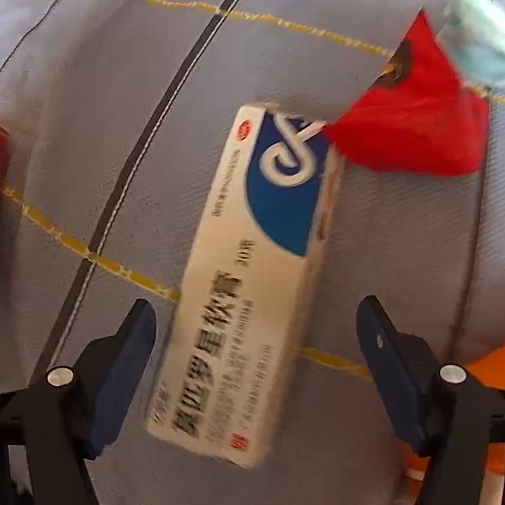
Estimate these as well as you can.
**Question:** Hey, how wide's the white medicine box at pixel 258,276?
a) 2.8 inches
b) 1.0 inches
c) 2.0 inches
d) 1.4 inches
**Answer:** c

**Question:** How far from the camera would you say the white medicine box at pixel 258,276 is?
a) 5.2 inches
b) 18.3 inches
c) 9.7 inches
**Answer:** a

